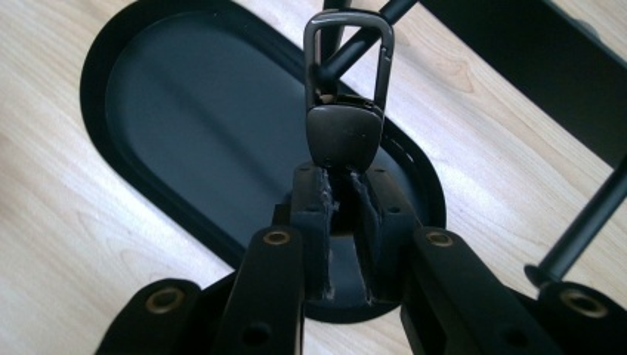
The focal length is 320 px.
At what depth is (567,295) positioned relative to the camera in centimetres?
5.9

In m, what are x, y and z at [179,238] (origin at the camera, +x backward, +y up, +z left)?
(-0.256, -0.048, 0.106)

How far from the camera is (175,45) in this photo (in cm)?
25.9

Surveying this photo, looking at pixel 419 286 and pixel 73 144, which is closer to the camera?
pixel 419 286

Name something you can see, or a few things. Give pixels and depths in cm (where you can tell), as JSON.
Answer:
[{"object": "dark metal clip", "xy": [345, 95]}, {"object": "stand", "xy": [363, 40]}, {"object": "black oval tray", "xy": [170, 111], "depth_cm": 25.7}]

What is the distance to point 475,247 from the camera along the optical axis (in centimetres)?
26.5

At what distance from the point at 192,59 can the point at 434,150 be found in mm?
211

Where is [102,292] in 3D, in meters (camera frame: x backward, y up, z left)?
(-0.252, -0.090, 0.166)

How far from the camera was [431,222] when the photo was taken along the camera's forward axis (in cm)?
25.5

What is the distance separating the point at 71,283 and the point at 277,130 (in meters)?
0.202

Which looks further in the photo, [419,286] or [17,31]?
[17,31]

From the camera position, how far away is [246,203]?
257 millimetres

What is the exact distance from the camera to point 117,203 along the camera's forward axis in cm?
25.5

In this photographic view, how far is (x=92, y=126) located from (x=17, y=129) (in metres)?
0.061

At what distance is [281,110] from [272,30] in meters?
0.066

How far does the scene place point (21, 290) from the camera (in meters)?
0.249

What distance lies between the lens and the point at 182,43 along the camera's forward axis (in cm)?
25.9

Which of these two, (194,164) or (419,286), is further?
(194,164)
